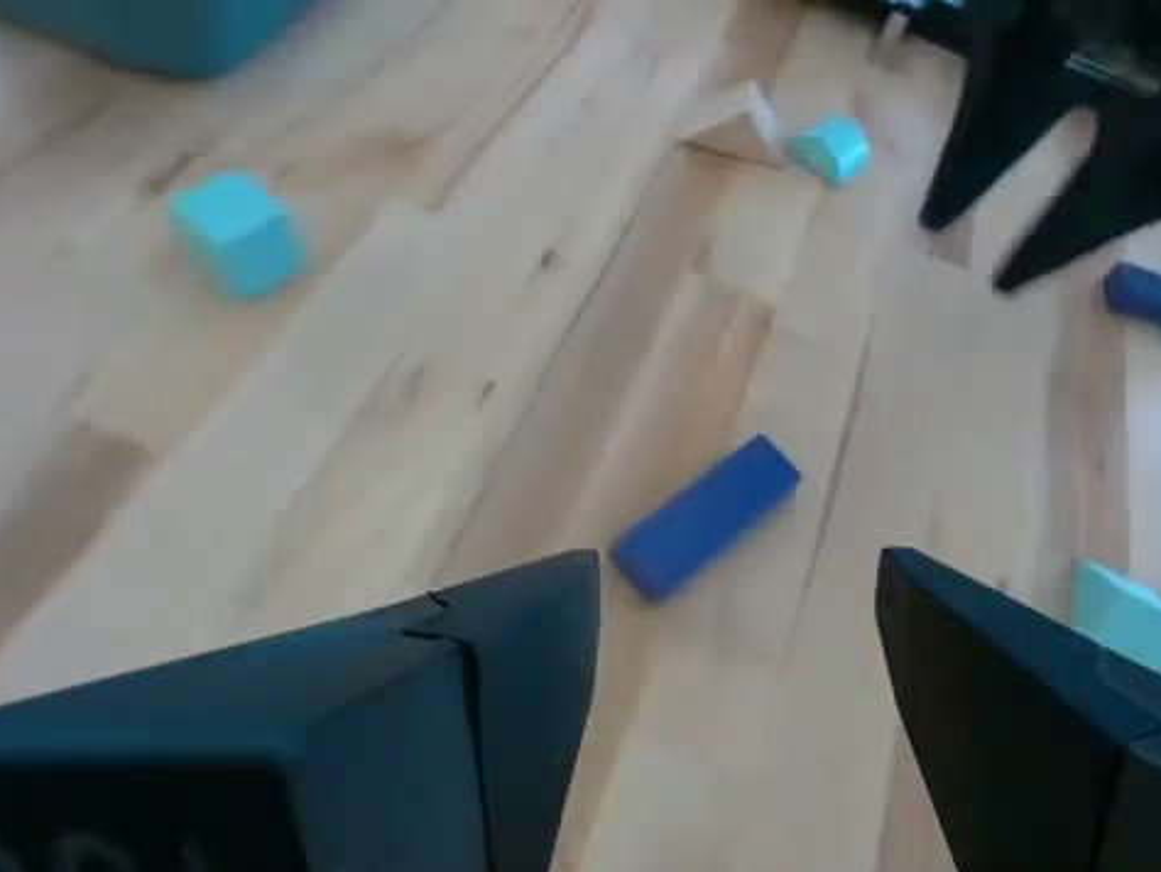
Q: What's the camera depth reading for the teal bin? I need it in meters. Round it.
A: 0.33 m.
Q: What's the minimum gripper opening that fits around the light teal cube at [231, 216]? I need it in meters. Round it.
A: 0.04 m.
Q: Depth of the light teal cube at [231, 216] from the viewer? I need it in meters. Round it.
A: 0.29 m.
